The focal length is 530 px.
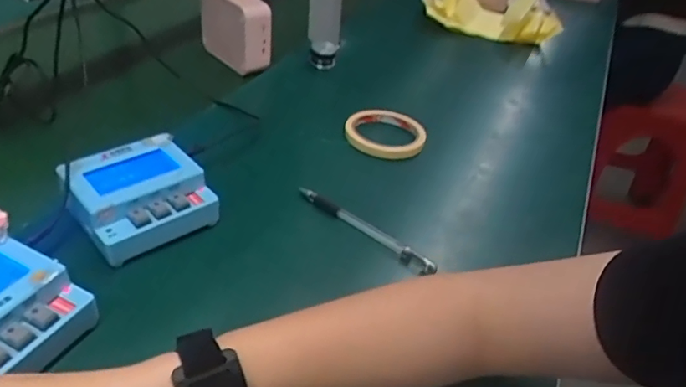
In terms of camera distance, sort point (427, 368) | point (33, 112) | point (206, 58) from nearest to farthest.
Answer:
1. point (427, 368)
2. point (33, 112)
3. point (206, 58)

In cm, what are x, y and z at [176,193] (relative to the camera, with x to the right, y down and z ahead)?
(-14.4, 0.0, 45.7)

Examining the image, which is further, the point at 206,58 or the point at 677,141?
the point at 677,141

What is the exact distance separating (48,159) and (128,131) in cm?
15.7

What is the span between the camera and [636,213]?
1.53 metres

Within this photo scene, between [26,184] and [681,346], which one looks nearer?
[681,346]

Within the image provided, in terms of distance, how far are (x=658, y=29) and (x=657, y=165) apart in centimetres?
47.0

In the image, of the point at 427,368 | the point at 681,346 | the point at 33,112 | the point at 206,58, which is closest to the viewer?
the point at 681,346

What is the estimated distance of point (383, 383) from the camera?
0.33 metres

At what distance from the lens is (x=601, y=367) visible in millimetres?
304

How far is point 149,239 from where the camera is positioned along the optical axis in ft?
1.43

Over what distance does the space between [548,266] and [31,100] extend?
21.75 inches

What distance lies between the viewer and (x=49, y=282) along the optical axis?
35.4 cm

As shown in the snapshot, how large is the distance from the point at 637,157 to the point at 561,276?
61.26 inches

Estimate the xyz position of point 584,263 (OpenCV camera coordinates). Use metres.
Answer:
(0.149, 0.043, 0.325)

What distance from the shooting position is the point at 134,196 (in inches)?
17.07

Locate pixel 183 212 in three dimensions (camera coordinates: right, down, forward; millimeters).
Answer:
(-135, 16, 447)

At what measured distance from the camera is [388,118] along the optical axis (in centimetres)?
65.7

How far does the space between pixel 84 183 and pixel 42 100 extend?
212 millimetres

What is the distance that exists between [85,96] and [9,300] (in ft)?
1.52

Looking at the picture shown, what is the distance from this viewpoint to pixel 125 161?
47.0 centimetres

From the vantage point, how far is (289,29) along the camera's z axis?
107.8 centimetres

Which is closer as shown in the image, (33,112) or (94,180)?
(94,180)
